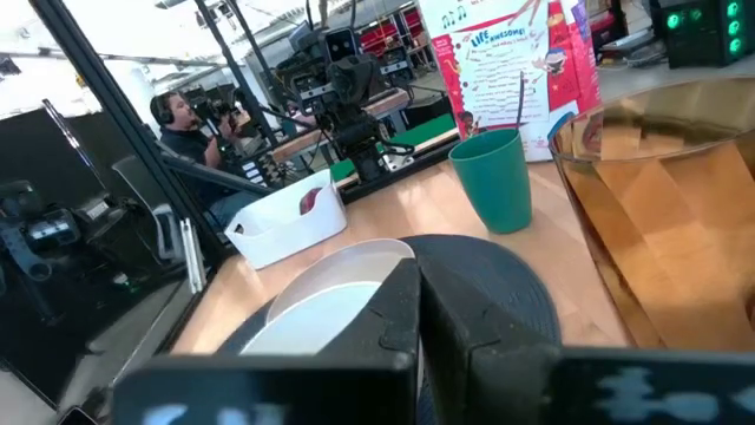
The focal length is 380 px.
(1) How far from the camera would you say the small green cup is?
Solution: 393 millimeters
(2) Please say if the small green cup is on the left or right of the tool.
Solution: right
